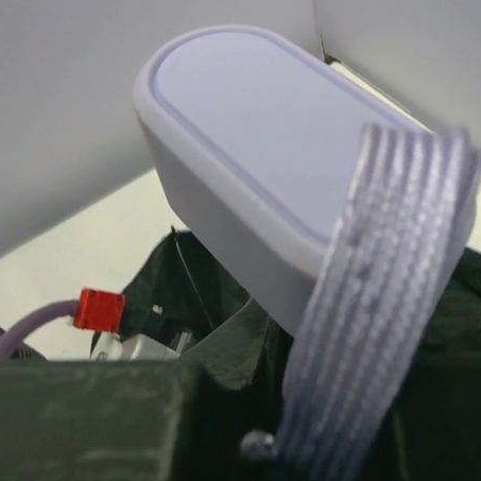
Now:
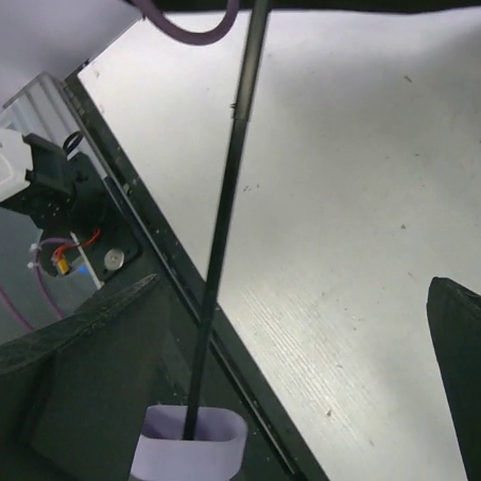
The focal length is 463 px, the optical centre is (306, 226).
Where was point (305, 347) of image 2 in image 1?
out of view
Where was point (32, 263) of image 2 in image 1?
out of view
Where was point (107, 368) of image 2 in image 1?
on the gripper
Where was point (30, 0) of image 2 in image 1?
out of view
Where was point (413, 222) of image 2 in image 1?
out of view
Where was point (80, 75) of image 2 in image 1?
out of view
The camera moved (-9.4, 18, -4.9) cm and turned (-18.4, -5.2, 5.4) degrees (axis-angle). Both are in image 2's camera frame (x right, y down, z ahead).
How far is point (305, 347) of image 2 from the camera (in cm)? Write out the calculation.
Same point in image 1: out of view, so can't triangulate
Depth ≈ 50.3 cm
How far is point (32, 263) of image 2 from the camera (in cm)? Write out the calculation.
Same point in image 1: out of view, so can't triangulate
Depth ≈ 63.9 cm
